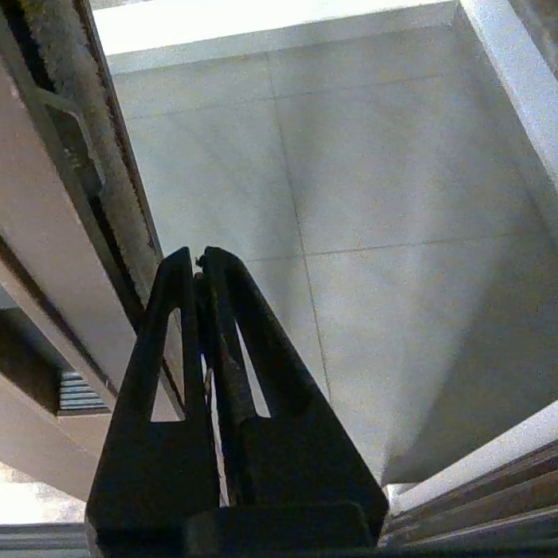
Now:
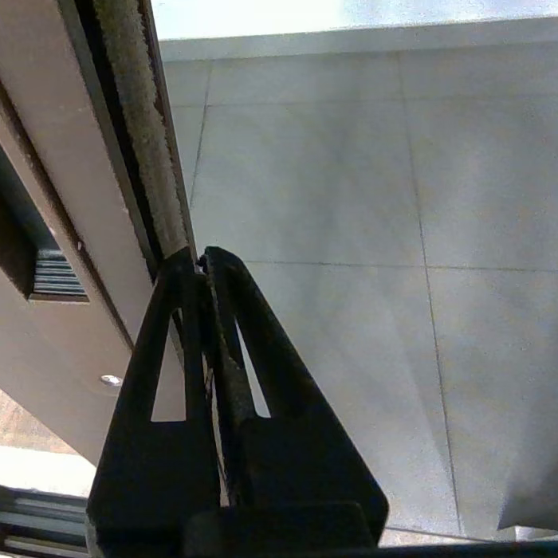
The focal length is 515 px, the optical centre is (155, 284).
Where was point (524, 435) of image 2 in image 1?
[398, 398]
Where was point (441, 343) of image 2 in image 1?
[321, 324]
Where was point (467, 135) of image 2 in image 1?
[331, 127]
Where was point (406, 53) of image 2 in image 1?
[273, 54]
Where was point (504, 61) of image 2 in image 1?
[359, 54]
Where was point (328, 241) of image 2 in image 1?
[213, 241]
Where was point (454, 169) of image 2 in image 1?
[322, 159]
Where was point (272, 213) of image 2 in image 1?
[160, 221]
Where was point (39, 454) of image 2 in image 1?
out of view
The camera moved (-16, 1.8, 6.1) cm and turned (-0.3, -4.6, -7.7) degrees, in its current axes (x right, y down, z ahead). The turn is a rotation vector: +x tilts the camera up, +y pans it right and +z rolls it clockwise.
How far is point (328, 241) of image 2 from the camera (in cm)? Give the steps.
In image 1: (213, 241)
Lens distortion: small
With the camera's turn undone = (213, 241) rotated by (0.3, 4.6, 7.7) degrees = (261, 249)
Disparity in x = 261 − 328 = -67 px
Pixels from centre = 261 − 155 = 106 px
Depth = (focal length × move right − pixels from centre × move ahead) ÷ disparity = (515 × (-16) − 106 × 6.1) ÷ (-67) = (-8240 − 646.6) ÷ (-67) = -8886.6 ÷ (-67) = 132.6 cm
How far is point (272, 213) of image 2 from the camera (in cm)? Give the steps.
In image 1: (160, 221)
Lens distortion: small
With the camera's turn undone = (160, 221) rotated by (0.3, 4.6, 7.7) degrees = (210, 222)
Disparity in x = 210 − 272 = -62 px
Pixels from centre = 210 − 155 = 55 px
Depth = (focal length × move right − pixels from centre × move ahead) ÷ disparity = (515 × (-16) − 55 × 6.1) ÷ (-62) = (-8240 − 335.5) ÷ (-62) = -8575.5 ÷ (-62) = 138.3 cm
